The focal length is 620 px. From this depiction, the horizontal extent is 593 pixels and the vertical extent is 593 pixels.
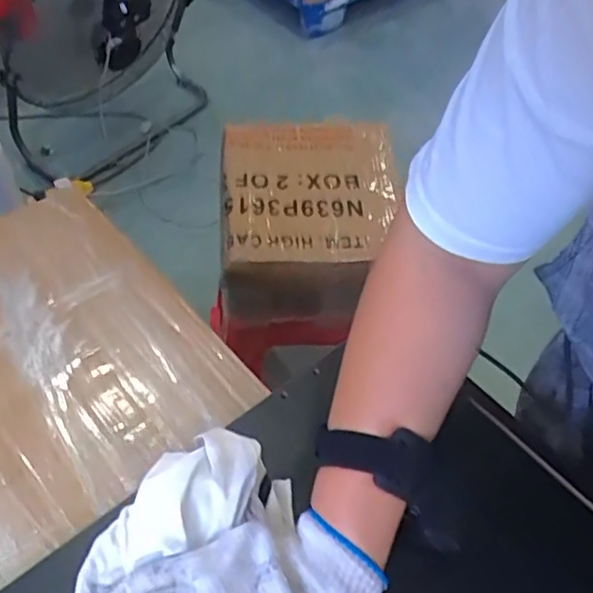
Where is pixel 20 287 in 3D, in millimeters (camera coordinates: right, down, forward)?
(-227, -7, 511)

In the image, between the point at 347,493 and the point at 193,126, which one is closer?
the point at 347,493

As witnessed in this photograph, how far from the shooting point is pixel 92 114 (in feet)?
6.72

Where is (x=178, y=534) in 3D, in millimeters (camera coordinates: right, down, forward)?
(-67, 136, 354)

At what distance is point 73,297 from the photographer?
51.5cm

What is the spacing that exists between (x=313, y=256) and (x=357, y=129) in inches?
11.36

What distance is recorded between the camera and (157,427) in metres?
0.46

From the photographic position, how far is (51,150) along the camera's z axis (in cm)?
203.6

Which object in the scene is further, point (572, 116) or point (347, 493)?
point (347, 493)

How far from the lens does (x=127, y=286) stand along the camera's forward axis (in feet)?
1.74

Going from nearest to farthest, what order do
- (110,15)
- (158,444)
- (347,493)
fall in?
(347,493)
(158,444)
(110,15)

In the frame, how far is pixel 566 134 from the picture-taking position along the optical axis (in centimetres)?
27.1

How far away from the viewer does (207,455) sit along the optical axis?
0.38 meters

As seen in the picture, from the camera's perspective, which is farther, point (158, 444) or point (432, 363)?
point (158, 444)

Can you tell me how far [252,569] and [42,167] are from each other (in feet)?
6.49

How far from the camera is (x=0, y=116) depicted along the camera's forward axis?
239.3cm

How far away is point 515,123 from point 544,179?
0.03 meters

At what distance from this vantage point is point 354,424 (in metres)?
0.36

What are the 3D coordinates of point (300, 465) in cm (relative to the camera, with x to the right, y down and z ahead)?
(0.3, 11.5, 42.1)

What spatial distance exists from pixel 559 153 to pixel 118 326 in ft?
1.17

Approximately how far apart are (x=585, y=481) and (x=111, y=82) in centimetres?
188.6

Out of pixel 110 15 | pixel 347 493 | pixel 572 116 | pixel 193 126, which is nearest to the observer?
pixel 572 116

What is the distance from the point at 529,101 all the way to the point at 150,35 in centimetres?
186.4
